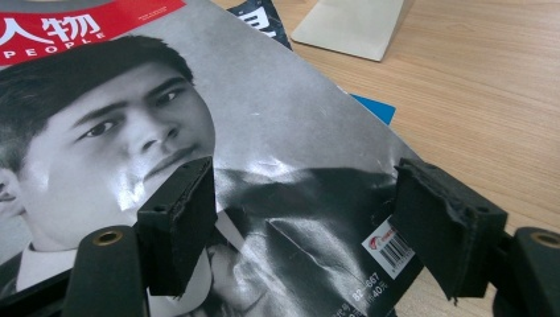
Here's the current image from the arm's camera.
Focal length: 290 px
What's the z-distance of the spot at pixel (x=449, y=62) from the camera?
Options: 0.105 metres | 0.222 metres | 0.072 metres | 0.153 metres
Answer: 0.222 metres
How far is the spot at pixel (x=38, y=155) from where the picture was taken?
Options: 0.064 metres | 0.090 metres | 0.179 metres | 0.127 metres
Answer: 0.127 metres
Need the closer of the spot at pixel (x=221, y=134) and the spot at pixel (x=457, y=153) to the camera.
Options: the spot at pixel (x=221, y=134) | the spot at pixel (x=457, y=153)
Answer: the spot at pixel (x=221, y=134)
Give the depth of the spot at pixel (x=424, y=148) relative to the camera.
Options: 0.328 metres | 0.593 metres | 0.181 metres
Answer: 0.181 metres
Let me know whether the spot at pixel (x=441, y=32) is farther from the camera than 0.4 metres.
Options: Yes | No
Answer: No
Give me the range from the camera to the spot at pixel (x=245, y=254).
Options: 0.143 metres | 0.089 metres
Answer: 0.089 metres
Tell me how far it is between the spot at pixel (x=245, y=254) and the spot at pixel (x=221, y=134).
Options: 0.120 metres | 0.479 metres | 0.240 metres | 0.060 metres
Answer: 0.060 metres
